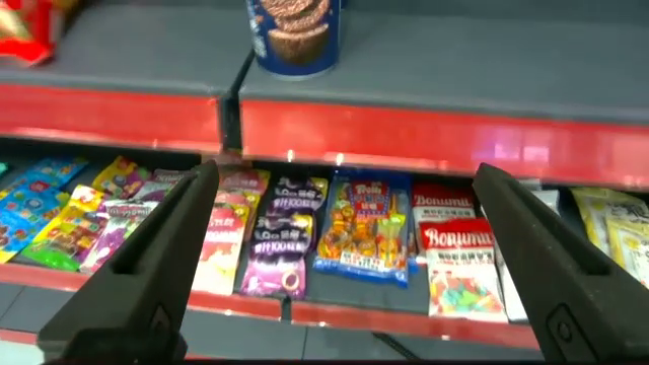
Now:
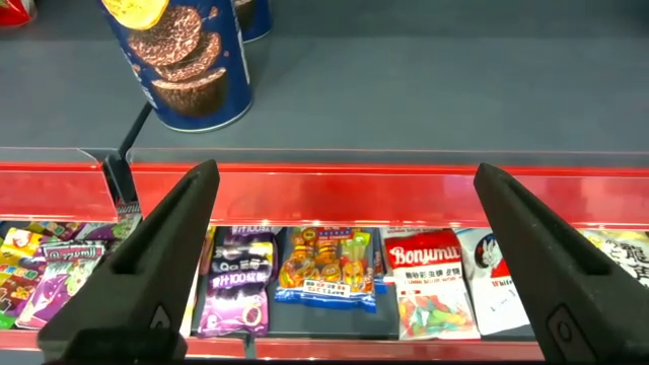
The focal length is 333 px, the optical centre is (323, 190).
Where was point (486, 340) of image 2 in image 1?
[513, 324]
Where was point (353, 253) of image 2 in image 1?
[388, 233]
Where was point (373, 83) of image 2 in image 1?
[444, 52]
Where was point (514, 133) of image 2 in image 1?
[573, 96]
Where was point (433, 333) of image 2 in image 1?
[462, 312]
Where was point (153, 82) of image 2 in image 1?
[270, 31]
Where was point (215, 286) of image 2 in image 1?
[257, 251]
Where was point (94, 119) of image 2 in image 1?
[206, 66]
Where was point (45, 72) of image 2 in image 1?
[159, 30]
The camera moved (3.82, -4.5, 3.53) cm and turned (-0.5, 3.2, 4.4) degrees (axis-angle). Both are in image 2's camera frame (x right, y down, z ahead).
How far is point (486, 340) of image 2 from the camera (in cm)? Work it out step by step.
Match in image 1: (513, 324)
Lens distortion: small
Corrected for the turn = (513, 324) rotated by (0.5, -3.2, -4.4) degrees = (498, 303)
Disparity in y = 303 - 340 = -37 px
Pixels from centre = 303 - 190 = 113 px
Depth = (focal length × move down - pixels from centre × move ahead) / disparity = (333 × (-4.5) - 113 × 3.53) / (-37) = (-1498.5 - 398.89) / (-37) = -1897.39 / (-37) = 51.3 cm
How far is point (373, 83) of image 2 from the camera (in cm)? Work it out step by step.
Match in image 1: (444, 52)
Lens distortion: small
Corrected for the turn = (444, 52) rotated by (0.5, -3.2, -4.4) degrees = (413, 43)
Disparity in x = 413 - 373 = 40 px
Pixels from centre = 413 - 323 = 90 px
Depth = (focal length × move right - pixels from centre × move ahead) / disparity = (333 × 3.82 - 90 × 3.53) / 40 = (1272.06 - 317.7) / 40 = 954.36 / 40 = 23.9 cm
